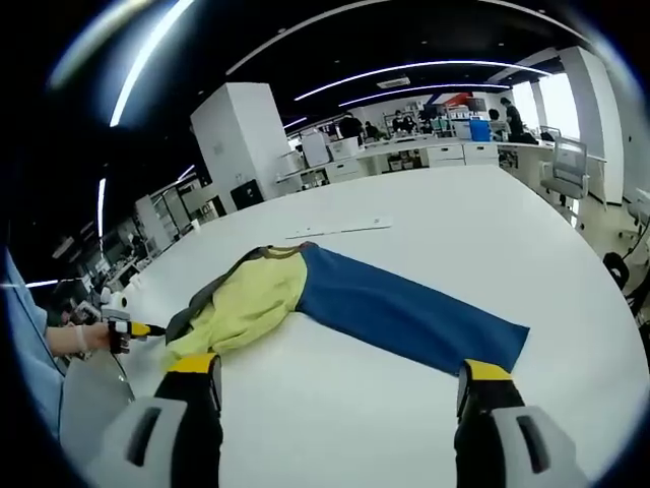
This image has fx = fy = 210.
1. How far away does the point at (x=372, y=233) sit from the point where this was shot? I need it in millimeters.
460
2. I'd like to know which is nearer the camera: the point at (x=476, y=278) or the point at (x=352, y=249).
point at (x=476, y=278)
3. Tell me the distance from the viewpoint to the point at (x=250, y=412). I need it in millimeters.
184
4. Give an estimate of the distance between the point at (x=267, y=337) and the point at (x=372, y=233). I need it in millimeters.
300
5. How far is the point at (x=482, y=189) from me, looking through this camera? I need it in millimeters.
495
